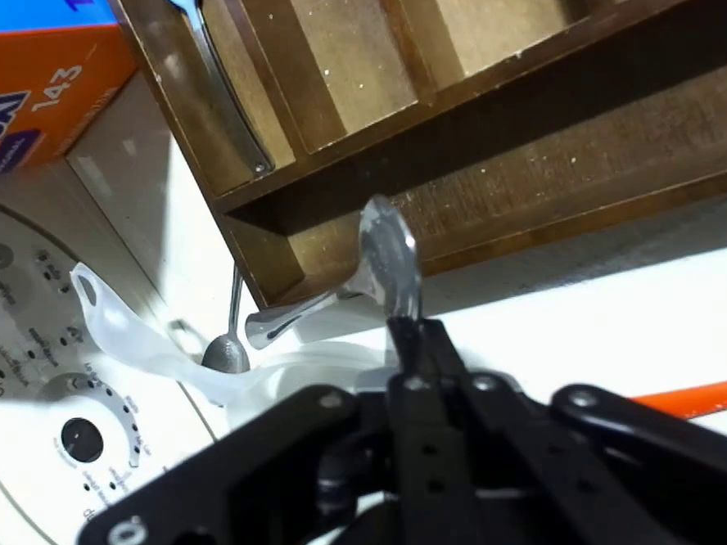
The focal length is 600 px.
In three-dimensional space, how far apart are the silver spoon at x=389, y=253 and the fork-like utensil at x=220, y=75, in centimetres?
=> 21.3 cm
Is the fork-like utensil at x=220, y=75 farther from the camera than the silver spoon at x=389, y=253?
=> Yes
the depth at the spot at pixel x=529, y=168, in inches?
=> 11.7 in
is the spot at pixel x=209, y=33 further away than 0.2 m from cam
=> Yes
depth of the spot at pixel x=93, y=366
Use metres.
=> 0.422 m
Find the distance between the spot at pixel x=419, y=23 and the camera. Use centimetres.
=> 26.1 cm
